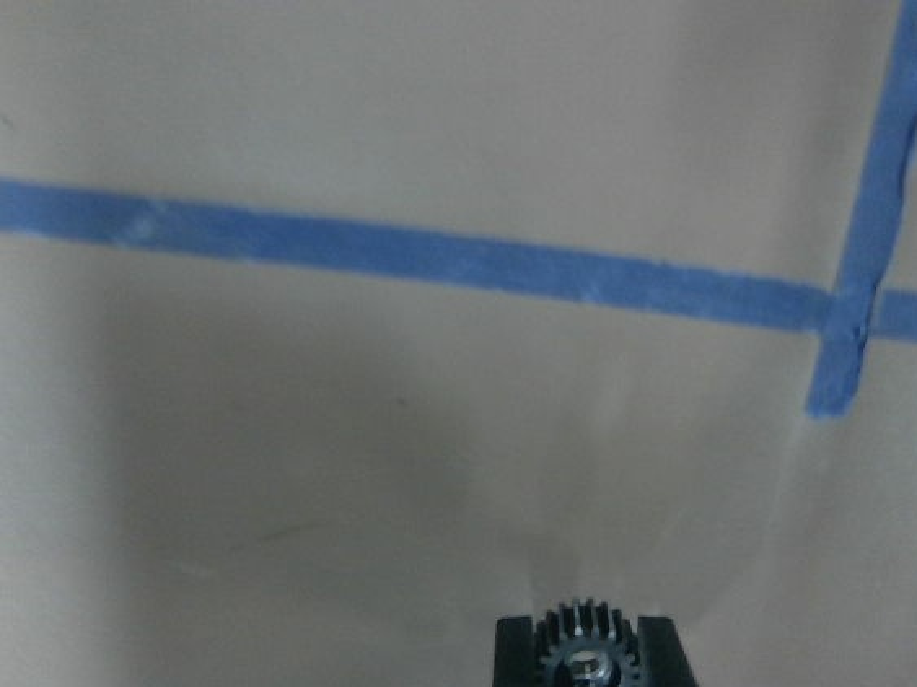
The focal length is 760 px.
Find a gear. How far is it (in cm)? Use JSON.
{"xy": [588, 663], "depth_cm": 14.3}
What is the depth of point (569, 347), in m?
0.17
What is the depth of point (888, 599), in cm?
19.3
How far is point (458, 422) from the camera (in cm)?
18.0
